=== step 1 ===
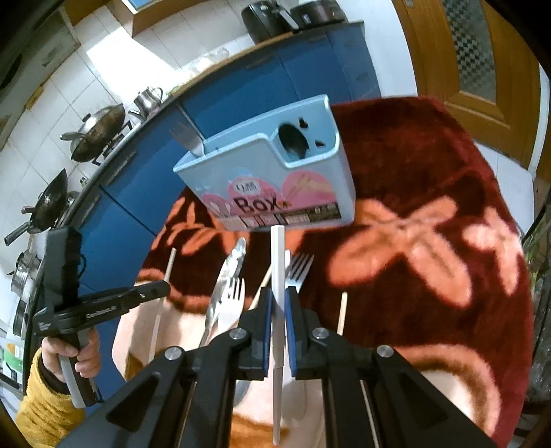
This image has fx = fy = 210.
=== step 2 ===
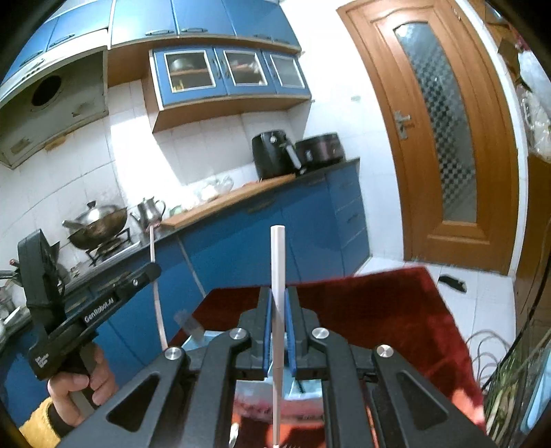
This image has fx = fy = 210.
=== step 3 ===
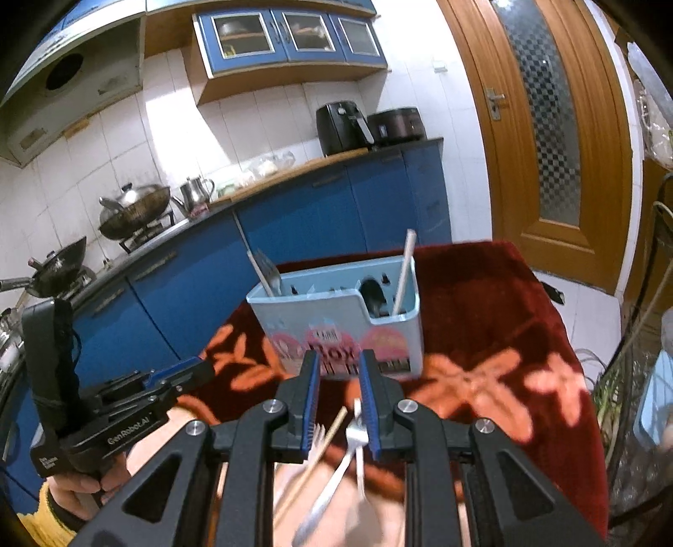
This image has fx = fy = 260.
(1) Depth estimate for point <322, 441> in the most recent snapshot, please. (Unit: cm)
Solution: It's roughly 22.8 cm from the lens.
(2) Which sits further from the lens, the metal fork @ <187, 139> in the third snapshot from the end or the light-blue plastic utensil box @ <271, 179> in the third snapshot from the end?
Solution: I'd go with the metal fork.
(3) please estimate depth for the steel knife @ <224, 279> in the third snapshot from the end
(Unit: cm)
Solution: Close to 23.4 cm.
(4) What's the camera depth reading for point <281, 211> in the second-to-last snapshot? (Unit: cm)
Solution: Point <281, 211> in the second-to-last snapshot sits about 95.9 cm away.
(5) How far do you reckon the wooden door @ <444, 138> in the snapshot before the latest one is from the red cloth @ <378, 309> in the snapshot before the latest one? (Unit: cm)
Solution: 116.0 cm or so.
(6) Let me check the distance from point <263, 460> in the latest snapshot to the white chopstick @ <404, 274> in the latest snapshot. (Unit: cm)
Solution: Estimated: 23.6 cm.
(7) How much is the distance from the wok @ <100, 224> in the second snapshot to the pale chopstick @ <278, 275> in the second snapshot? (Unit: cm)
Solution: I get 80.6 cm.
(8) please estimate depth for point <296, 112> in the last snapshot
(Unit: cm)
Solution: Looks like 119.4 cm.
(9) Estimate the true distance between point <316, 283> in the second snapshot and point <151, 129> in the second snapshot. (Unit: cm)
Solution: Approximately 119.5 cm.
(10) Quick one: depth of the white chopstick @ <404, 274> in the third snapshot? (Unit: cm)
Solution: About 26.4 cm.
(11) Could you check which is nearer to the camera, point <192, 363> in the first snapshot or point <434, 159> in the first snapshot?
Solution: Closer: point <192, 363> in the first snapshot
